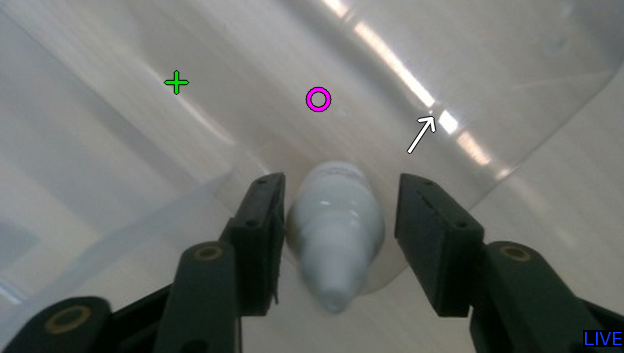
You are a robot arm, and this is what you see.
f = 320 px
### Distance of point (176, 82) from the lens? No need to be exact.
I'd say 14 centimetres.

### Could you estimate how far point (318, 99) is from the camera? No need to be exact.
Roughly 14 centimetres.

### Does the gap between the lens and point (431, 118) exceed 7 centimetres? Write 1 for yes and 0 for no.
1

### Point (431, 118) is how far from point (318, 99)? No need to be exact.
Approximately 5 centimetres.

